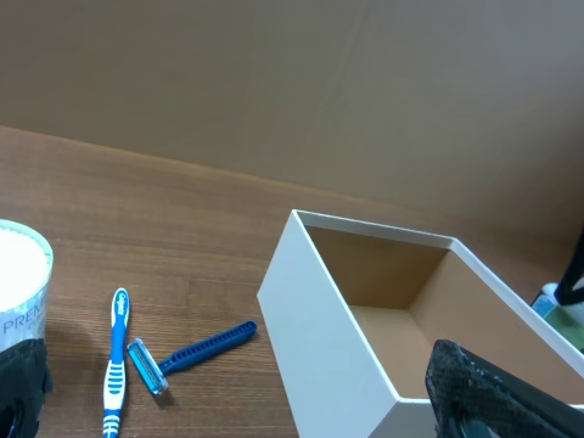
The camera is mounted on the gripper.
In this picture, the blue razor at (228, 340) is left of the gripper or right? left
Ignoring left-right and up-down, how far ahead of the fingers along the tool axis is the blue toothbrush at (122, 305)? 184 mm
The blue toothbrush at (122, 305), left or right of the fingertips, and how much? left: 96 mm
